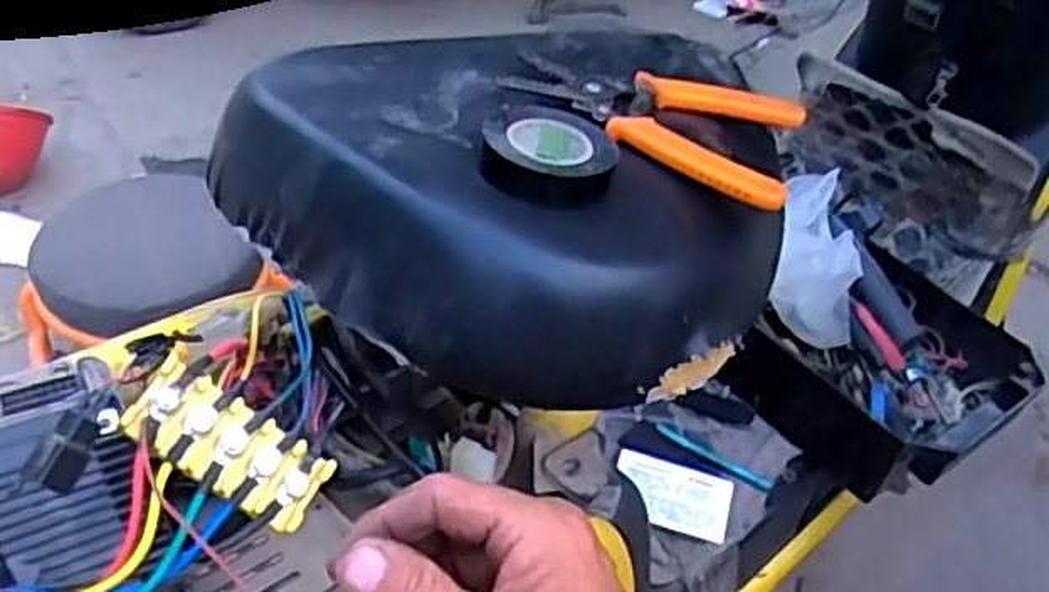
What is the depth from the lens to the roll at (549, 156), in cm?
43.5
